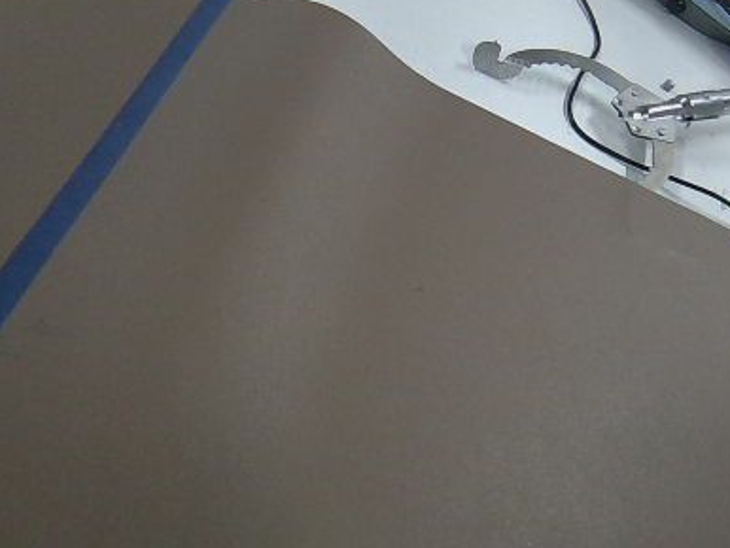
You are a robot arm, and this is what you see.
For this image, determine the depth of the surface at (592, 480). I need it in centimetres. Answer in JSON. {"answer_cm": 29.8}
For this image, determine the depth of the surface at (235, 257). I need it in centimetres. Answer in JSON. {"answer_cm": 30.6}
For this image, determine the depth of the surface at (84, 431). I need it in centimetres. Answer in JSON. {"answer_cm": 25.3}
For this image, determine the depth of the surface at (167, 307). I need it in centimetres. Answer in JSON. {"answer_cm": 28.6}
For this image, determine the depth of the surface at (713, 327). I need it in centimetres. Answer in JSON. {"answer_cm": 36.6}
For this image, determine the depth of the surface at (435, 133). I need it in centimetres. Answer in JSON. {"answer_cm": 38.0}
